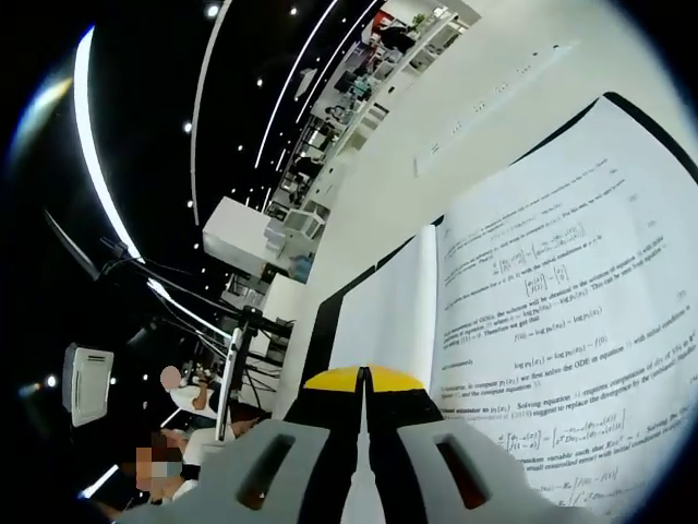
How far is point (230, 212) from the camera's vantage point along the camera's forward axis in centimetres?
416.5

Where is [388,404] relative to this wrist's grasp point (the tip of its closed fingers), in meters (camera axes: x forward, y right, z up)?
(-0.054, 0.007, 0.013)

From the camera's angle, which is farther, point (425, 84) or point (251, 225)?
point (251, 225)

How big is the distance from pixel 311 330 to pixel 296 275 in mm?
3553

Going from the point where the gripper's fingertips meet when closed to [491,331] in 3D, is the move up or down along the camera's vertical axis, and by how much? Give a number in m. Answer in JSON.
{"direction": "up", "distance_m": 0.031}

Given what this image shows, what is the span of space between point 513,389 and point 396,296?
0.131 m

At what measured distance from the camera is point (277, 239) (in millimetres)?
3715

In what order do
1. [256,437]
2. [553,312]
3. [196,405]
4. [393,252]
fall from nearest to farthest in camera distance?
[256,437] < [553,312] < [393,252] < [196,405]

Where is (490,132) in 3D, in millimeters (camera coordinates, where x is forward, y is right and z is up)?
(168, 127, 130)

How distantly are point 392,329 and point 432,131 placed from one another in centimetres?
29.2

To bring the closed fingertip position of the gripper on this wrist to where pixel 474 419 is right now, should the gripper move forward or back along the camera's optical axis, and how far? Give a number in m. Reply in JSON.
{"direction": "back", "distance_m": 0.047}

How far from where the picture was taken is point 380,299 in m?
0.223

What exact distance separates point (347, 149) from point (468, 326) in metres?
2.708

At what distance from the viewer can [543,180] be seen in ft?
0.306

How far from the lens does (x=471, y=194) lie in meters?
0.148

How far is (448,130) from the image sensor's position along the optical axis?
0.810 feet

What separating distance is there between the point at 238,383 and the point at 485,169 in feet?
1.995

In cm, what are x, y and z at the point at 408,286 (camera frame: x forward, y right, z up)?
(18.4, 4.0, -1.6)

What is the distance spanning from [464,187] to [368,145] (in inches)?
26.49

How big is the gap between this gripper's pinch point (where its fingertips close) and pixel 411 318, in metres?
0.055

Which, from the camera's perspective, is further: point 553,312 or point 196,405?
point 196,405

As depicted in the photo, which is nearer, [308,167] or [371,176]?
[371,176]

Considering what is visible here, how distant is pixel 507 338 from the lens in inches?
3.38

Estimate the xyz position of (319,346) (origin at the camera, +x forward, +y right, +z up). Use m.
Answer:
(0.335, -0.060, -0.122)

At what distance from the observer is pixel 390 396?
0.253 ft

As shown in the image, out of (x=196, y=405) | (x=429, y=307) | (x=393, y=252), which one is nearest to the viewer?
(x=429, y=307)

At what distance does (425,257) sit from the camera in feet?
0.565
